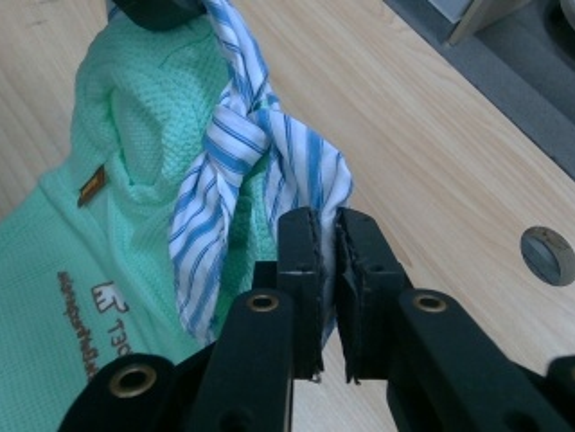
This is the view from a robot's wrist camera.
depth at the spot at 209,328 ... 0.101m
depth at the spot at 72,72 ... 0.290m
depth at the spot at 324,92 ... 0.326m
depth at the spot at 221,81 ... 0.140m
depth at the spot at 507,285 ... 0.278m
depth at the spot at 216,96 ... 0.142m
